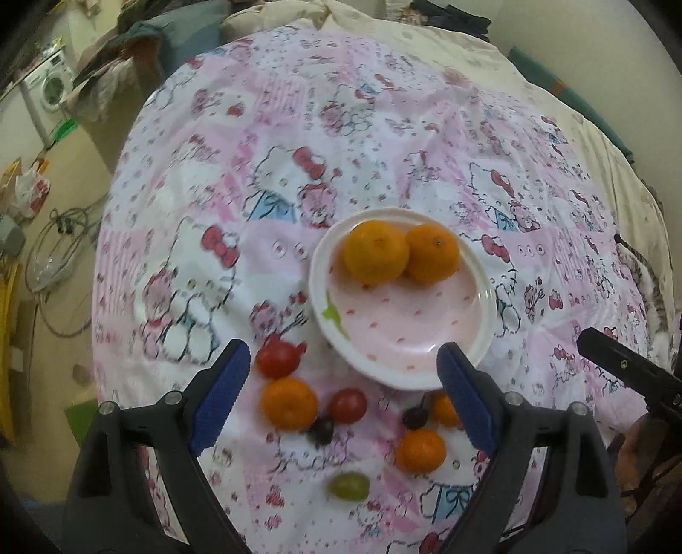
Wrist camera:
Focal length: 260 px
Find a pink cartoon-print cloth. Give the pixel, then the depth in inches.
(256, 191), 11 inches
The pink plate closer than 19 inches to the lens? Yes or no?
yes
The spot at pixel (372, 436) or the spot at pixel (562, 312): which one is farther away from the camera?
the spot at pixel (562, 312)
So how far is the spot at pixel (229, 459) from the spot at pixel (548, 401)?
13 inches
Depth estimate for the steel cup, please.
steel cup not found
